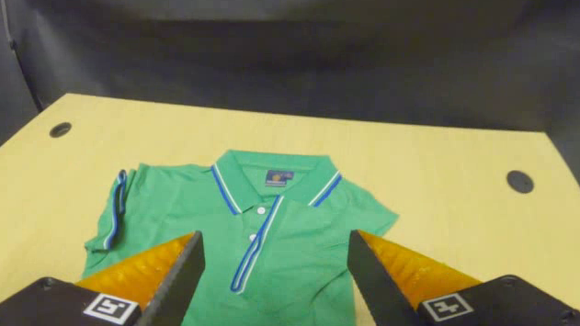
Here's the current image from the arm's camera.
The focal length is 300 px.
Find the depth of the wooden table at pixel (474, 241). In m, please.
around 0.306 m
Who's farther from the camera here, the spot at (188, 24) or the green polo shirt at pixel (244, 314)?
the spot at (188, 24)
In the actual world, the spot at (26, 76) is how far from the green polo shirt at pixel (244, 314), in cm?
around 92.3 cm
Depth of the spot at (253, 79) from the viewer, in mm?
around 537 mm
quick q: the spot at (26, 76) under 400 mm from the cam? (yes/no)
no
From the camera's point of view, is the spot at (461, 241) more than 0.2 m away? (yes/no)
yes
